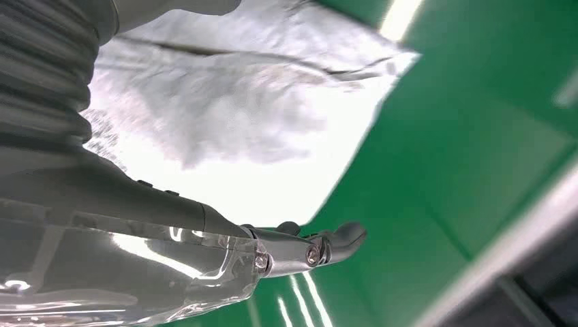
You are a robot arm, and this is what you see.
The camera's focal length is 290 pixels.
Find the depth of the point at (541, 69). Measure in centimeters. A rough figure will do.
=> 27 centimeters or so.
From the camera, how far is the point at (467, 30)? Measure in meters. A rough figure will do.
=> Roughly 0.23 meters.
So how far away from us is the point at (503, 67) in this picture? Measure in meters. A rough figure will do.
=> The point at (503, 67) sits about 0.26 meters away.
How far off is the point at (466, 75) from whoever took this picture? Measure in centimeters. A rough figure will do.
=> I'd say 26 centimeters.
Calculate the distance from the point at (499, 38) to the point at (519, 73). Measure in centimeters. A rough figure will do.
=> I'd say 5 centimeters.
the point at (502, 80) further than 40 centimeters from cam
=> No.
